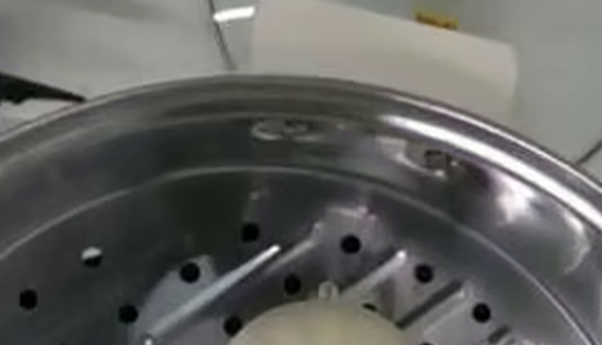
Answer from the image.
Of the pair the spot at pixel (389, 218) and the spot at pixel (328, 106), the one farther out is the spot at pixel (389, 218).
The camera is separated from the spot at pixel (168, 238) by 0.249 m.
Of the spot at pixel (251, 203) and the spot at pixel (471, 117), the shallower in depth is the spot at pixel (471, 117).
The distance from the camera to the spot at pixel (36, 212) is 0.222 m.
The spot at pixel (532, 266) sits 0.240 m from the camera.
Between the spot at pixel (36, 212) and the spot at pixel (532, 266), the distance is 0.162 m.
